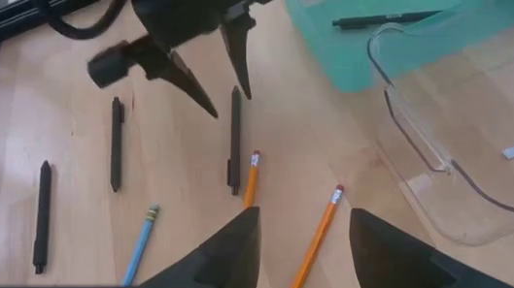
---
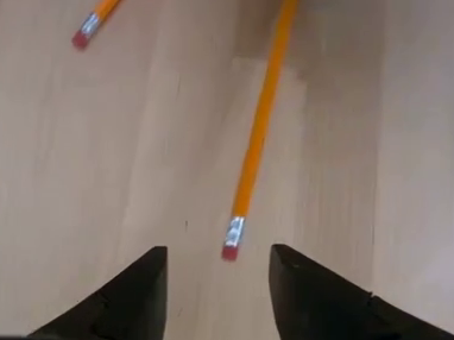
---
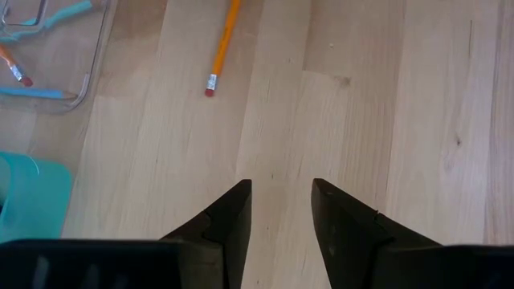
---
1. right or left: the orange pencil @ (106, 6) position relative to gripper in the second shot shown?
Left
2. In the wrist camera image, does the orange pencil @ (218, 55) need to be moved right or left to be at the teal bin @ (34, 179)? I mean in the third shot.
Left
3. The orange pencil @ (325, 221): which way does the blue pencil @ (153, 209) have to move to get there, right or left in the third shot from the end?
Right
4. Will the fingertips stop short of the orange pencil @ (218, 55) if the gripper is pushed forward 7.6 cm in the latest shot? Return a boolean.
True
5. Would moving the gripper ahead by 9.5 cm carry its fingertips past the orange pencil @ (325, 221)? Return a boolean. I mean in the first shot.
False
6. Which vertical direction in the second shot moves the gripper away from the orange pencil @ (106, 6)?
Down
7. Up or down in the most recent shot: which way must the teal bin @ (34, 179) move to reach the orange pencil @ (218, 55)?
Up
